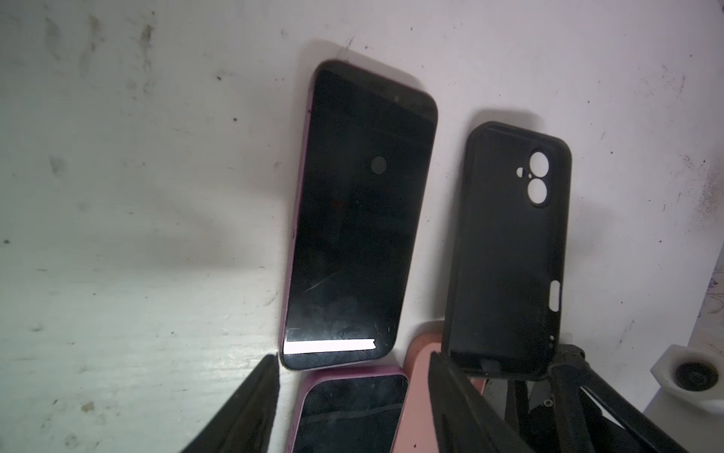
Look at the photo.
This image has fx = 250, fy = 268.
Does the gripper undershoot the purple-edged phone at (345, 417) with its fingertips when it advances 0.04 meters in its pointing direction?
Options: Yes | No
No
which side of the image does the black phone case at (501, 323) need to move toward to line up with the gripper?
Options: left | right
left
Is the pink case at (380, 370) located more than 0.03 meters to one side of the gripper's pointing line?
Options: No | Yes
Yes
